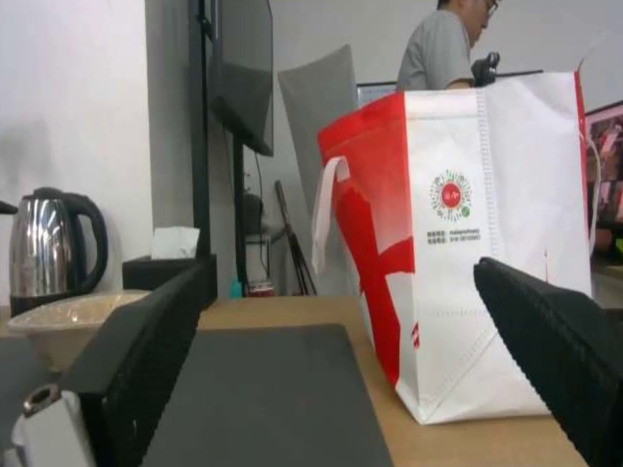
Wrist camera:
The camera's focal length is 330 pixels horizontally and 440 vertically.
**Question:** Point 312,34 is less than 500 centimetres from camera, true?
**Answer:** yes

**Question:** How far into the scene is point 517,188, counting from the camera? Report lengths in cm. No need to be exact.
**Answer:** 37 centimetres

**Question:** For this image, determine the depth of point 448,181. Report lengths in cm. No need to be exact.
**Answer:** 37 centimetres

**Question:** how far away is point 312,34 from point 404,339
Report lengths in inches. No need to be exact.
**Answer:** 110 inches

